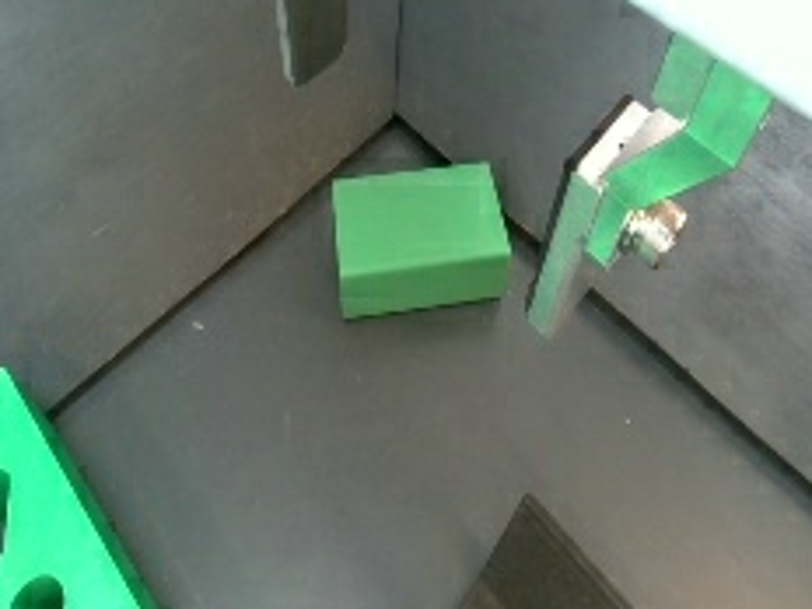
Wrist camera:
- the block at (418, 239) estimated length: 9.9 cm
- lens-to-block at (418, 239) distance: 32.2 cm
